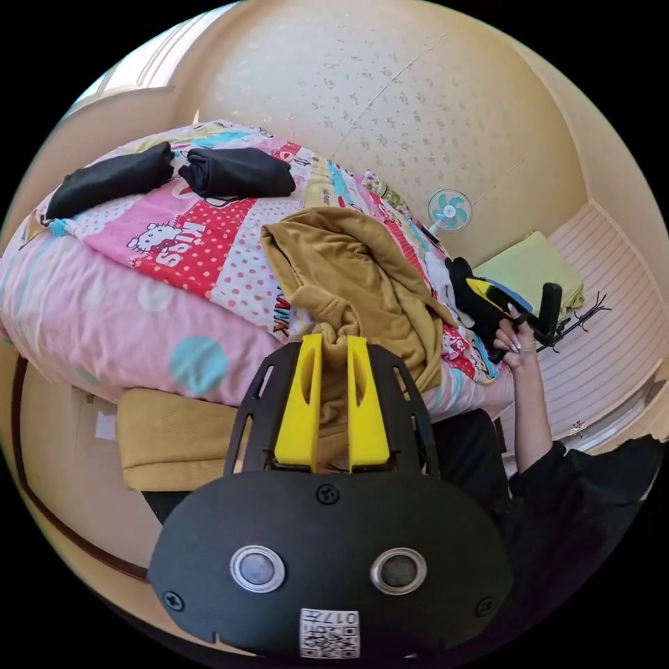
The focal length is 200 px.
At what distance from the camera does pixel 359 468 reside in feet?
0.199

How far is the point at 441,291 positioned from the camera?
68.6cm

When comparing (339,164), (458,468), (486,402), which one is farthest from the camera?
(339,164)

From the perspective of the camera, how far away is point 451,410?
455 millimetres

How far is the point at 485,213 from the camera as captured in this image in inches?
54.70

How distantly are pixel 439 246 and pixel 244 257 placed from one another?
169.9 cm

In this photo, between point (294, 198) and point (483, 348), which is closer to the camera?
point (294, 198)

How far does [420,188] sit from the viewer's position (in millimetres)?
1273

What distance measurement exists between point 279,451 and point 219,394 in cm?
17.3

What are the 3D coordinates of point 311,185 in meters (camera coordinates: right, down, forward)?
(-0.096, -0.568, 0.583)

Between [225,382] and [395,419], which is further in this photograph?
[225,382]

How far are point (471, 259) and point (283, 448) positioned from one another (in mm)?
2585

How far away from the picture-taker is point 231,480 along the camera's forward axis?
4.6cm

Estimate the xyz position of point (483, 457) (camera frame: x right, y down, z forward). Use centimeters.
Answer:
(38.9, 31.0, 38.6)

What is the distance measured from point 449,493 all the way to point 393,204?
5.376ft

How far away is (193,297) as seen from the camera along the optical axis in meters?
0.187

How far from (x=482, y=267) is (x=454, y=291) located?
6.225 ft

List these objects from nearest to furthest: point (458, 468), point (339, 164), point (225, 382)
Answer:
1. point (225, 382)
2. point (458, 468)
3. point (339, 164)

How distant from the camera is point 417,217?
1.480 metres

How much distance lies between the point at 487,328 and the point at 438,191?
1378 millimetres

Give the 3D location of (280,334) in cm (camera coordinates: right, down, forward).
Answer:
(-6.8, -0.9, 22.7)

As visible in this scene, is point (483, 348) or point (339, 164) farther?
point (339, 164)

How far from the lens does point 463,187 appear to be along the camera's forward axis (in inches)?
47.65
